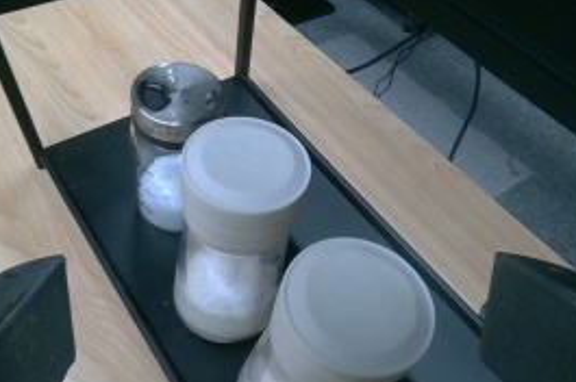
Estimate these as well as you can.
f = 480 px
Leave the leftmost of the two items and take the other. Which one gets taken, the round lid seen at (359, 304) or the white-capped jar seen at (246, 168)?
the round lid
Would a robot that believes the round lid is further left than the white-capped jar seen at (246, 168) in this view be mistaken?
yes
